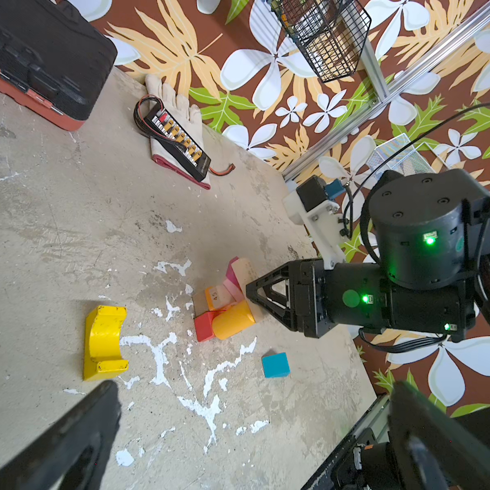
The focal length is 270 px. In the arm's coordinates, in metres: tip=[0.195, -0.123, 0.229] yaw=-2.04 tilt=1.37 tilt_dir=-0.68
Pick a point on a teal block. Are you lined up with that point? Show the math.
Teal block: pixel (273, 363)
Spot straight below the gripper: (28, 484)
Error right in the picture ≈ 0.266 m
Error up in the picture ≈ 0.163 m
Picture right, in the arm's axes = (cos(yaw), sin(yaw)) = (cos(-2.04), sin(-2.04)) = (-0.452, -0.892)
Picture up, in the arm's axes = (-sin(yaw), cos(yaw)) = (0.892, -0.452)
Move = error right × picture right + error up × picture up = 0.266 × (-0.452, -0.892) + 0.163 × (0.892, -0.452) = (0.025, -0.311) m
New position = tip + move = (0.195, -0.123) + (0.025, -0.311) = (0.220, -0.434) m
Length of the move = √(0.025² + (-0.311)²) = 0.312 m
Lined up (within 0.02 m)? 0.312 ≥ 0.02, so no
